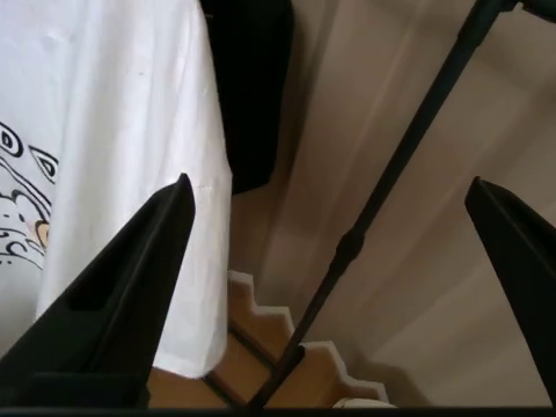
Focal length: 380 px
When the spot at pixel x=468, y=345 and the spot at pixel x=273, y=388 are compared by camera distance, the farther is the spot at pixel x=273, y=388.
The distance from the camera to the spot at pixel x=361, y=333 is forty-three inches.
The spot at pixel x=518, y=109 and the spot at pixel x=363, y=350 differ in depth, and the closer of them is the spot at pixel x=518, y=109.
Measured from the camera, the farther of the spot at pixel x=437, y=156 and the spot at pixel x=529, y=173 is the spot at pixel x=437, y=156.
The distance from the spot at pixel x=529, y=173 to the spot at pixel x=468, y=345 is eighteen inches.
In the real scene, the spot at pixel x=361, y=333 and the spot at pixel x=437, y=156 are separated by twenty-five inches, point to point.
